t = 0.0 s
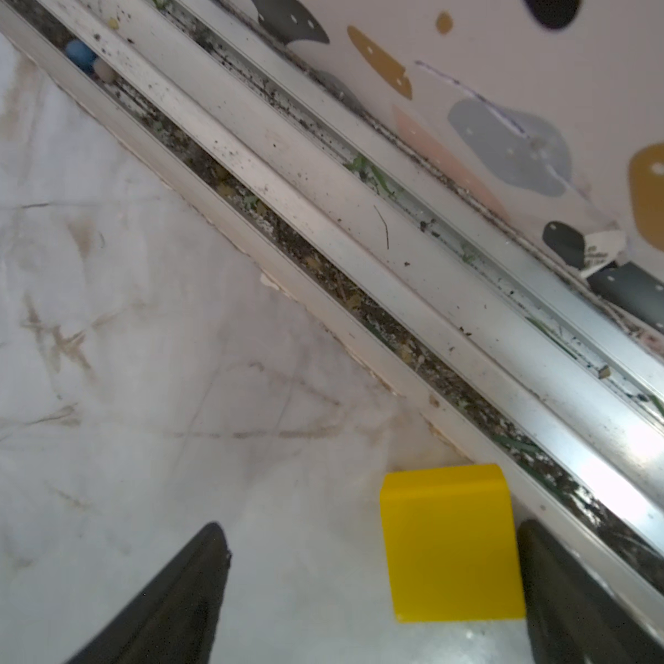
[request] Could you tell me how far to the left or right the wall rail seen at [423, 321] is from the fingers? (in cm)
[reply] 1.8 to the right
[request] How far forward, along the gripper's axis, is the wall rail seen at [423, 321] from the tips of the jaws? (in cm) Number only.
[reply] 4.6
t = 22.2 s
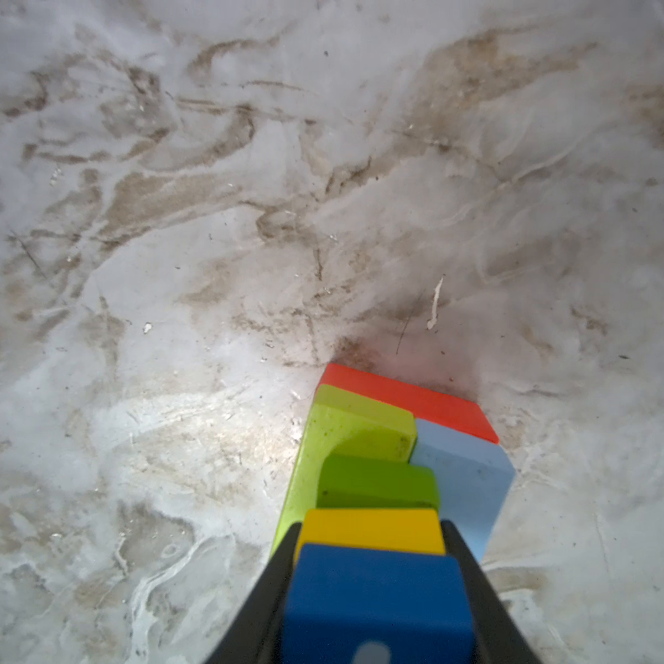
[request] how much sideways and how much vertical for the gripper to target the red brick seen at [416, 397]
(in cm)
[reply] 1.7 to the right, 0.9 up
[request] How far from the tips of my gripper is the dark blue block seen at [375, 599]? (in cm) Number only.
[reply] 3.4
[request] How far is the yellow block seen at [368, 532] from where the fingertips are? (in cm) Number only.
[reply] 2.0
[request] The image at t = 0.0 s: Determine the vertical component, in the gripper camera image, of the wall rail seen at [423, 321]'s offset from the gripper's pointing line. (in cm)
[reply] 3.6 up
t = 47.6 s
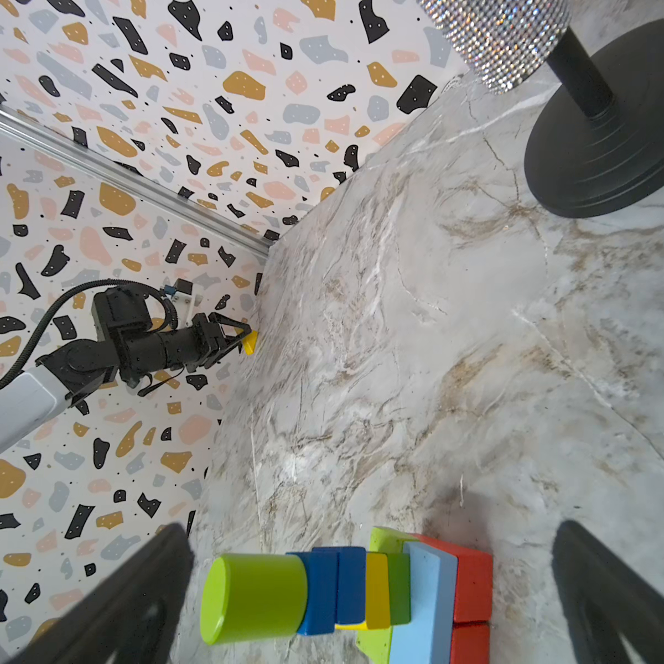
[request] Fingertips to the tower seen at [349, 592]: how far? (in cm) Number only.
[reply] 10.5
